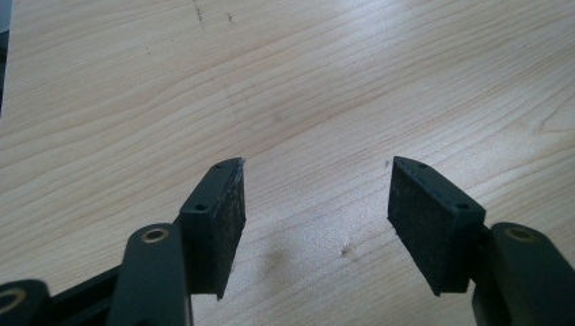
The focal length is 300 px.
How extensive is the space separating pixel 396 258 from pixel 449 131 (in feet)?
0.241

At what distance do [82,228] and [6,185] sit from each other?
0.065 meters

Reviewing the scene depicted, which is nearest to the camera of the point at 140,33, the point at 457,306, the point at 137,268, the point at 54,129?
the point at 137,268

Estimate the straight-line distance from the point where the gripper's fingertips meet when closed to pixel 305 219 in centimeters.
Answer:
3.4

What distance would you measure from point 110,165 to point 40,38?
0.155 m

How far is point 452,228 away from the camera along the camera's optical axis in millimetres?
69

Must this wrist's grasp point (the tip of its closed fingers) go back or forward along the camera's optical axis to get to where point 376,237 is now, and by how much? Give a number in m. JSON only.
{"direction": "forward", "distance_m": 0.020}

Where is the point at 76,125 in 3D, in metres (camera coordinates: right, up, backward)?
(-0.136, 0.024, -0.188)

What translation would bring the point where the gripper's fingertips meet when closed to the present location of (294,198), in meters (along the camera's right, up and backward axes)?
(-0.006, -0.010, -0.033)

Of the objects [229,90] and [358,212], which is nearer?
[358,212]

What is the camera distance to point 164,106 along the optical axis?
185 millimetres

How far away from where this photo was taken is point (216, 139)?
16.9 centimetres

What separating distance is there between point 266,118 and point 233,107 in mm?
23

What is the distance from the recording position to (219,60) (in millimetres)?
198

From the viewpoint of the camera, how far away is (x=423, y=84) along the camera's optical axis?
0.168m

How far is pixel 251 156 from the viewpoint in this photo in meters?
0.161

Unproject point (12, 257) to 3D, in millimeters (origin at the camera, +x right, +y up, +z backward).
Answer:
(-142, -49, -151)

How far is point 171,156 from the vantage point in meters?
0.167

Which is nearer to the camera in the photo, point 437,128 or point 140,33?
point 437,128

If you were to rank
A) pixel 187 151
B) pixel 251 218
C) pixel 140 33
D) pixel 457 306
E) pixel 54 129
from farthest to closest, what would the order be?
pixel 140 33 → pixel 54 129 → pixel 187 151 → pixel 251 218 → pixel 457 306

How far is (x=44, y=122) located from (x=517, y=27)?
1.009ft

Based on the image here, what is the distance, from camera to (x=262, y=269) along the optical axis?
0.133 metres

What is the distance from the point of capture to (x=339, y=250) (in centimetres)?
13.2

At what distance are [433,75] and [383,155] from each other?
63 mm

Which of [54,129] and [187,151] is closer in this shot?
[187,151]

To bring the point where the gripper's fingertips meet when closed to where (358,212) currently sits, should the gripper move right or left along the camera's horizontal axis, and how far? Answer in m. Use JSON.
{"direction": "right", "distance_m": 0.024}

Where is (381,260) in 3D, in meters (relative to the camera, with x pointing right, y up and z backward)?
(0.041, -0.042, -0.128)
